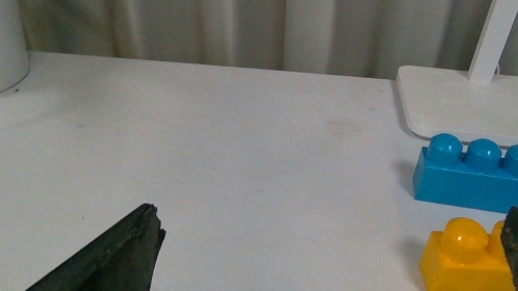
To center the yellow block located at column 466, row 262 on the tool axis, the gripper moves 10.2cm to the right and 12.8cm down.
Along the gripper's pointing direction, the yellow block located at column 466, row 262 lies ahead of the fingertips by 10.8cm.
